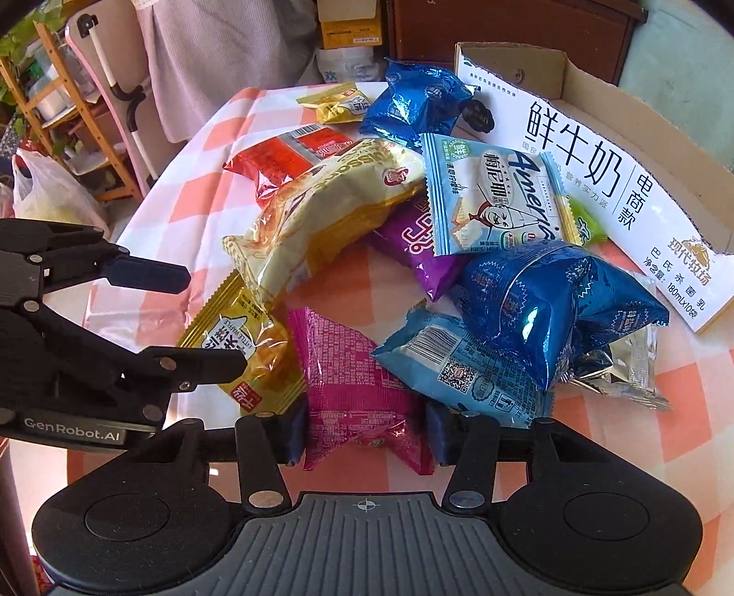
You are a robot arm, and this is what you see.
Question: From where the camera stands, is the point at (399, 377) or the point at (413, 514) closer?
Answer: the point at (413, 514)

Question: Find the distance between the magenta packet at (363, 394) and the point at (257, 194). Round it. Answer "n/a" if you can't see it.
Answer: about 0.17 metres

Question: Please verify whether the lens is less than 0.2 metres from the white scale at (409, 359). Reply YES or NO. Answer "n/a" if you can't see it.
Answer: n/a

